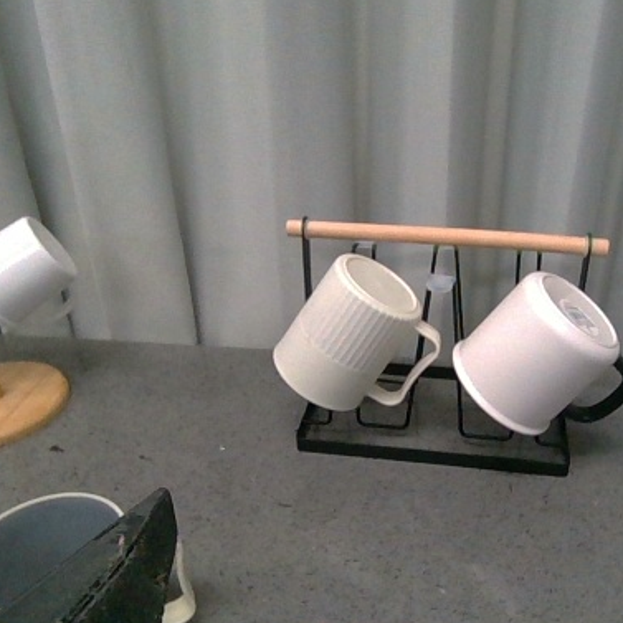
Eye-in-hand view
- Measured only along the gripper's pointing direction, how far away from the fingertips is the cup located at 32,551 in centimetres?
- 19.1 centimeters
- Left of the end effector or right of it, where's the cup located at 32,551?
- left
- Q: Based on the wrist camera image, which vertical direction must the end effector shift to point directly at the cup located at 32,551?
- down
